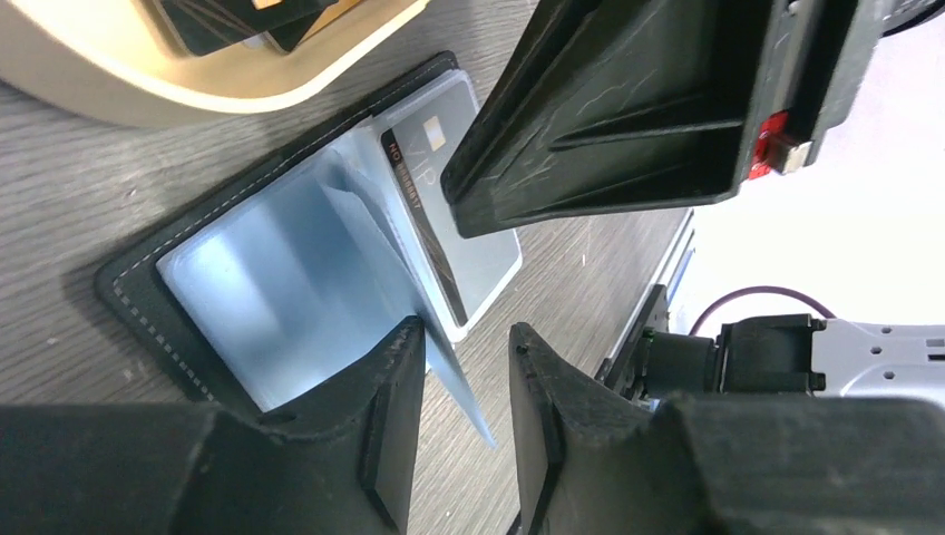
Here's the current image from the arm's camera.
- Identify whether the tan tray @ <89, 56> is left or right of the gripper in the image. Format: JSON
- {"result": "left"}
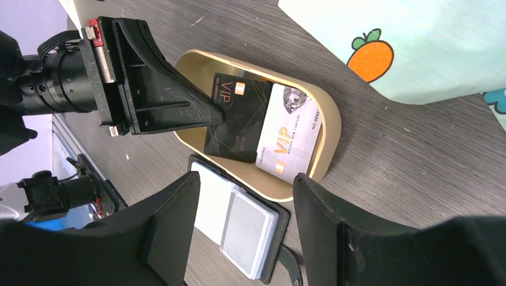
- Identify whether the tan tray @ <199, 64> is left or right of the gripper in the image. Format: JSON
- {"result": "left"}
